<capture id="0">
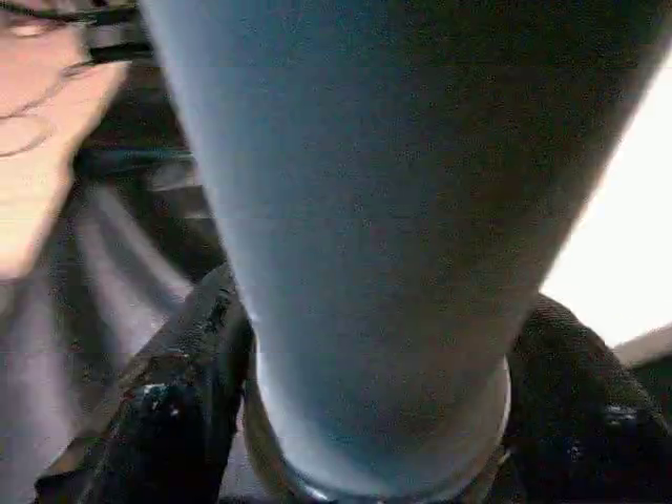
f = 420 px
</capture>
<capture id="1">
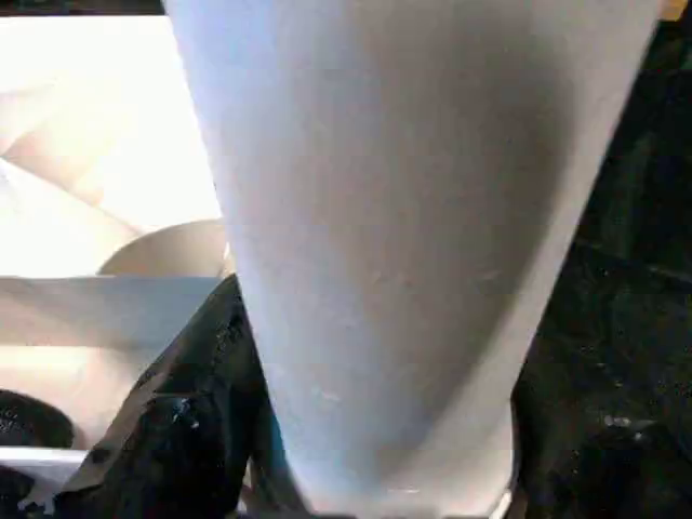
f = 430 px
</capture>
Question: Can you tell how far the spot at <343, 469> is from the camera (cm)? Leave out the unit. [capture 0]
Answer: 7.7

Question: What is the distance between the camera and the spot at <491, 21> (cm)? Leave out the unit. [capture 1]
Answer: 3.6

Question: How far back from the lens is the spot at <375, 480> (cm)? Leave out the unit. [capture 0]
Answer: 7.7

